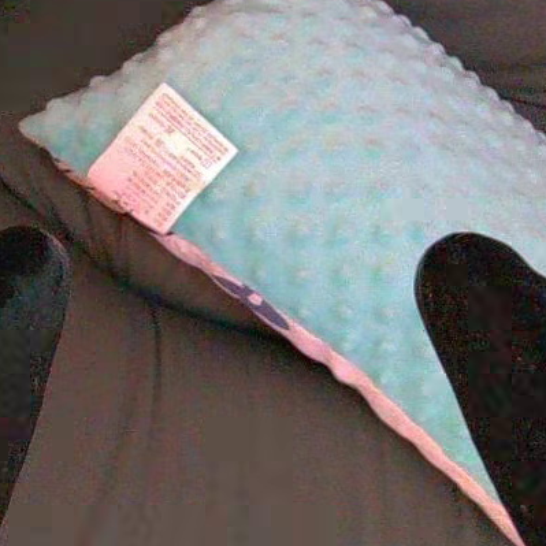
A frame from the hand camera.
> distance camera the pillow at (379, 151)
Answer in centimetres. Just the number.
27.4
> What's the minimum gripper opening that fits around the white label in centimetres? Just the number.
5.7
